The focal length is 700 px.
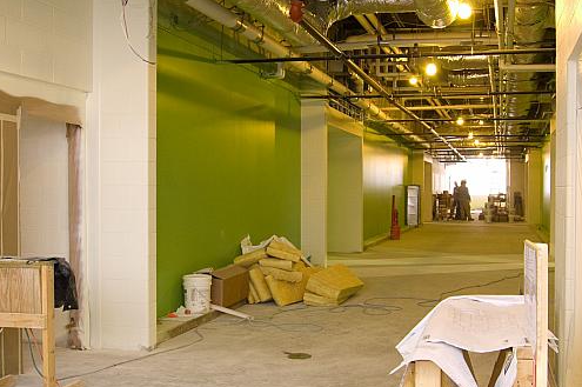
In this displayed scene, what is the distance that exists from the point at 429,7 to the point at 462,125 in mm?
13368

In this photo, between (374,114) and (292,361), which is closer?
(292,361)

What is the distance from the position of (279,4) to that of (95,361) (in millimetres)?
3343

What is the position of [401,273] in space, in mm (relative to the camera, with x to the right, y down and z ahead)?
(1815, 1313, 11417)

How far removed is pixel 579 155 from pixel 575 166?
71 millimetres

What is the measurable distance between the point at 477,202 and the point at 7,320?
126 ft

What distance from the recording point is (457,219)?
30255mm

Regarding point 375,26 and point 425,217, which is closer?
point 375,26

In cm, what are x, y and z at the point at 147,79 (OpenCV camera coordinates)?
(-122, -97, 603)

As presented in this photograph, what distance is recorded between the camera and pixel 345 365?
5.57 m

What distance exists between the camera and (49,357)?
182 inches

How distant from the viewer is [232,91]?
8.94 m

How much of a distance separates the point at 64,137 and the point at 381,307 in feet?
13.5

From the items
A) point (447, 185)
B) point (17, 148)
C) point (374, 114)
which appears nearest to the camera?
point (17, 148)

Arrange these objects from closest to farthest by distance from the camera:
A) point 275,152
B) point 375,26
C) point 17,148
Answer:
point 17,148 < point 375,26 < point 275,152

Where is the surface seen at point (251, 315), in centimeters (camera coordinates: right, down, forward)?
(-44, 135, 775)

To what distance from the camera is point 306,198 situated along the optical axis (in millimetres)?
12096

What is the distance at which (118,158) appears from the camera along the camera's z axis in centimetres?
611

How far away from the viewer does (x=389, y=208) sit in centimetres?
2041

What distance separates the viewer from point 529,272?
2.24 metres

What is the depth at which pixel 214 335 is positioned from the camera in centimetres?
671

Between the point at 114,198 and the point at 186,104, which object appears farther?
the point at 186,104

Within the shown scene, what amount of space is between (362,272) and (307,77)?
3.35 meters
